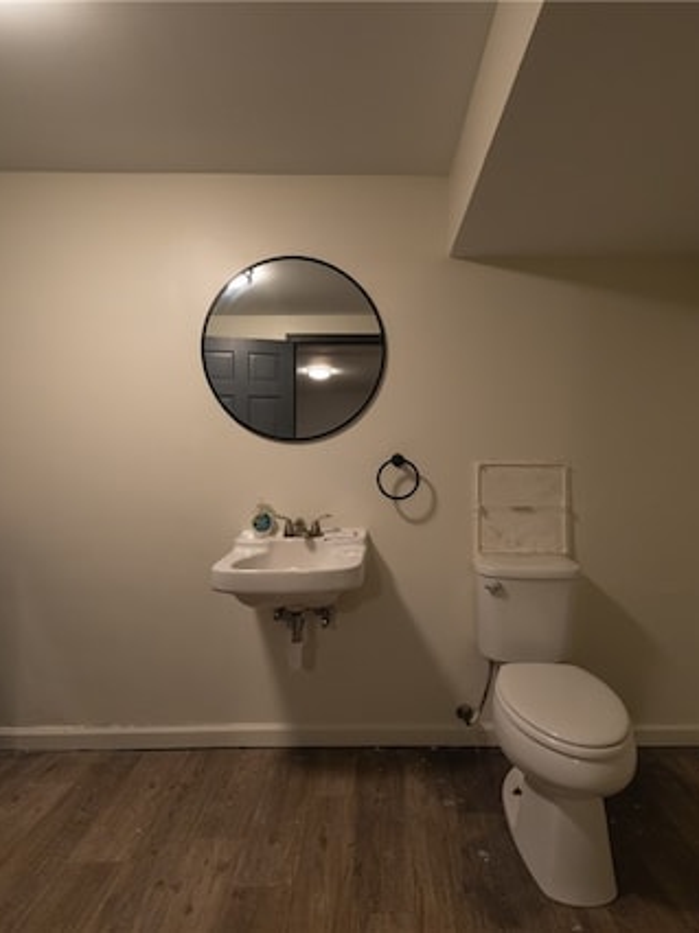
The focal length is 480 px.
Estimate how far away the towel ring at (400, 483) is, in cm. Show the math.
Edge pixels: (380, 464), (416, 494)
Real span ≈ 18.0 cm
Span in pixels = √((416 − 380)² + (494 − 464)²) = 47 px
Distance from the camera = focal length × real span ÷ span in pixels = 480 × 18.0 ÷ 47 = 183.8 cm
